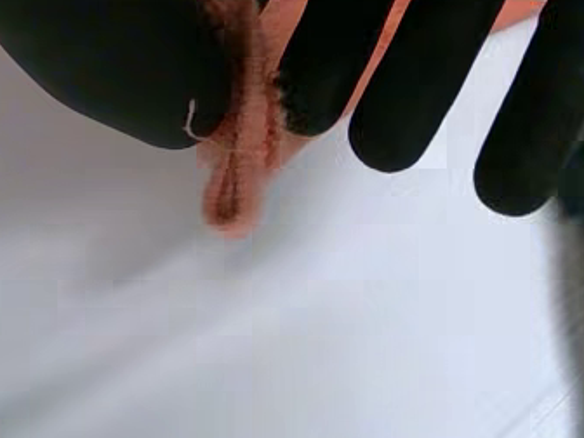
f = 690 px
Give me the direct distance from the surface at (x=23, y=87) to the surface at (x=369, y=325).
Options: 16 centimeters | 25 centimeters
16 centimeters
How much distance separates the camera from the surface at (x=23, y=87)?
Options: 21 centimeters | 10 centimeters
21 centimeters
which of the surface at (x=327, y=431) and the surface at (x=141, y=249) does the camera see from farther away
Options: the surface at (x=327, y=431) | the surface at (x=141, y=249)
the surface at (x=327, y=431)
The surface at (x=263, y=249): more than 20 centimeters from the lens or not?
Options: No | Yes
Yes
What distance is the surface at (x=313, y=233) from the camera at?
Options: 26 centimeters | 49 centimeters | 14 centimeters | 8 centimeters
26 centimeters
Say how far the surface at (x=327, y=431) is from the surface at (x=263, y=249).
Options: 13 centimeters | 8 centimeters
8 centimeters
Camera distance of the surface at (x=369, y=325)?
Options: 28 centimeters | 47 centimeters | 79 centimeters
28 centimeters
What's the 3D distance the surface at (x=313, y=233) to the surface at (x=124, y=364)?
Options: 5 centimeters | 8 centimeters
8 centimeters
